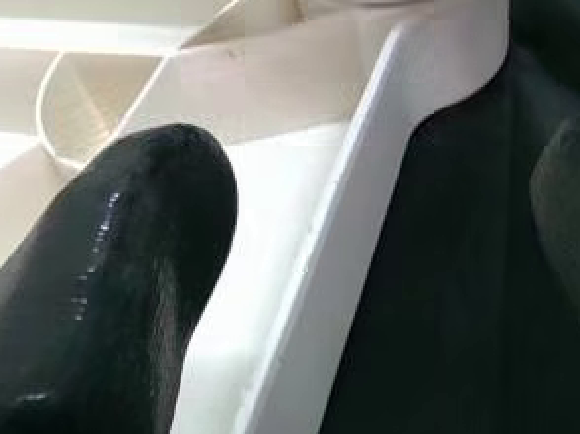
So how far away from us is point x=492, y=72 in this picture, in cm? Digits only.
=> 19.2
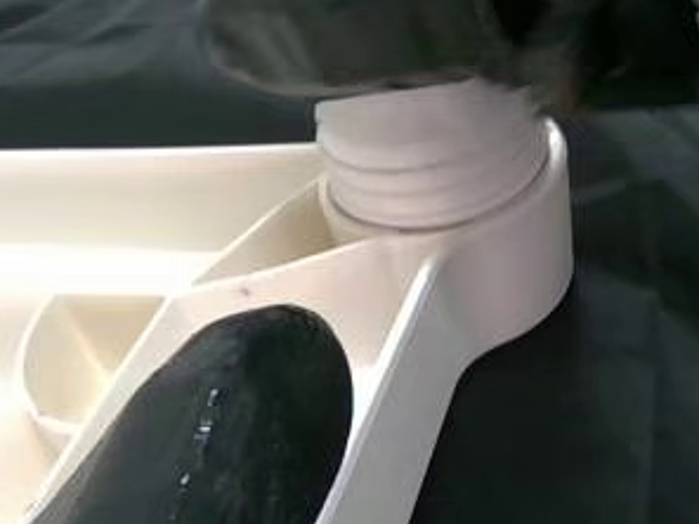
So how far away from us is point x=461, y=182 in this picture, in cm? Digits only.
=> 18.3
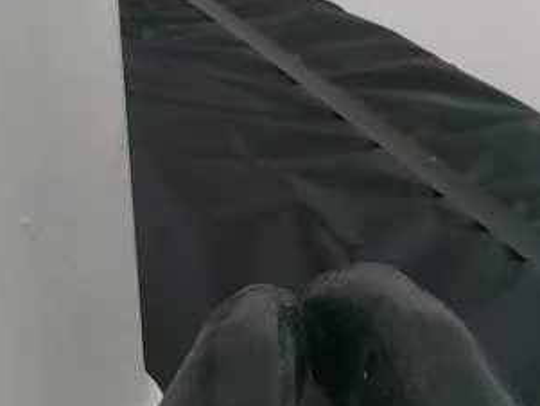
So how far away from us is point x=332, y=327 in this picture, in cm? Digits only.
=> 8.5
